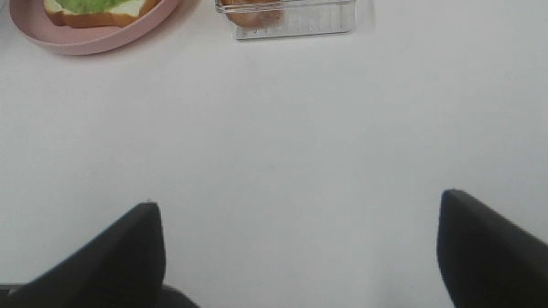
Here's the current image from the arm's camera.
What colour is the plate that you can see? The plate is pink.
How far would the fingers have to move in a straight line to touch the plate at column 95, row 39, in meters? 0.391 meters.
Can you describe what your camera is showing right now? I see a mostly bare white surface with part of a plate holding bread and something green at the top left, a wire basket with something brown in it at the top, and dark gripper fingers at the bottom corners.
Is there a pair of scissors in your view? No, I don't see any scissors.
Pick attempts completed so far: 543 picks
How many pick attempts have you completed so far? 543 picks
